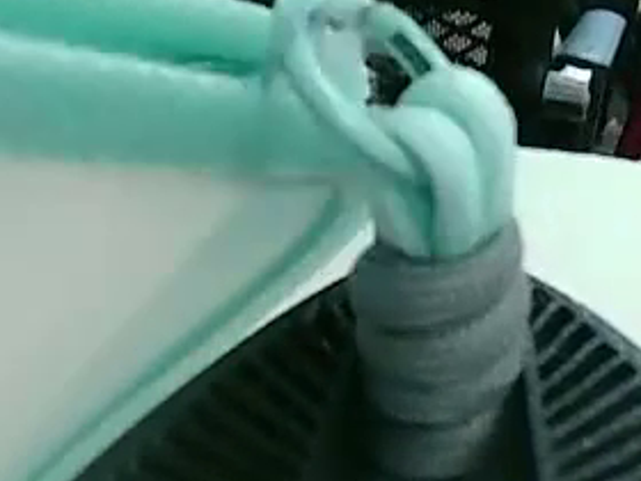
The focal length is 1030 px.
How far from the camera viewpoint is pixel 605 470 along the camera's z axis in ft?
0.300

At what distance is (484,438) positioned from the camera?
11.0cm

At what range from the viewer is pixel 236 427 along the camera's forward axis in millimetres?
103

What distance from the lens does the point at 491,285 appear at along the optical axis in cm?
10.7

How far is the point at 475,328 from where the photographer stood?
0.107 m

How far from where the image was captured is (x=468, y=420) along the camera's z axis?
109 millimetres

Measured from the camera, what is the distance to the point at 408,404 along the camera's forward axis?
4.33 inches

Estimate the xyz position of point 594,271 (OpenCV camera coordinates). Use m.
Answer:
(0.100, 0.012, 0.375)

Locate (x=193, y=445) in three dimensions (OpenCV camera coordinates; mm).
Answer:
(-11, 19, 101)

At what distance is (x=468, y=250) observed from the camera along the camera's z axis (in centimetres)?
10.6
